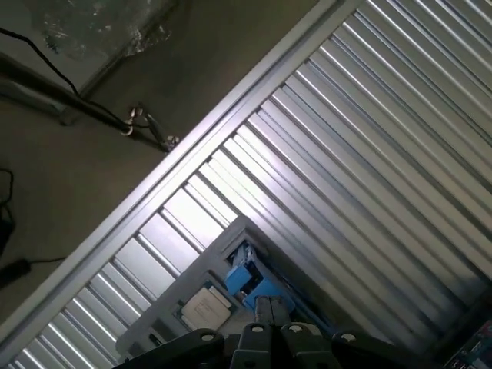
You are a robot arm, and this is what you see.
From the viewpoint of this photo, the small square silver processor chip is 319 mm away.
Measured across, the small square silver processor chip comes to 49 mm.
